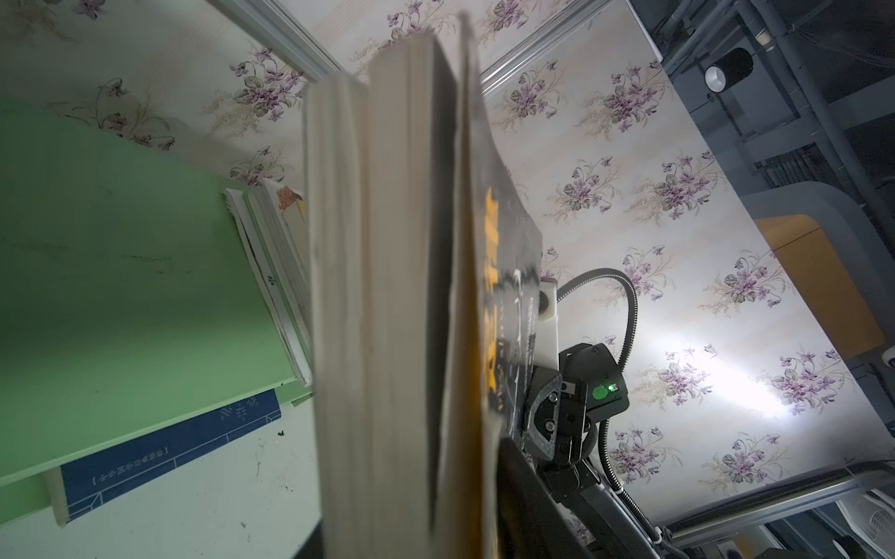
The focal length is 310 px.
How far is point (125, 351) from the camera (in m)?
0.170
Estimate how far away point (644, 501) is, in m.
0.739
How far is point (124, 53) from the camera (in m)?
0.333
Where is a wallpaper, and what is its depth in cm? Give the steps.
Location: (750, 408)
Opposite edges: (520, 72), (770, 482)
Size in the image = √((770 - 520)² + (482 - 72)²) = 480 px
Physical size ≈ 100.2 cm
Depth = focal length × physical size / size in the image = 310 × 100.2 / 480 = 64.7 cm
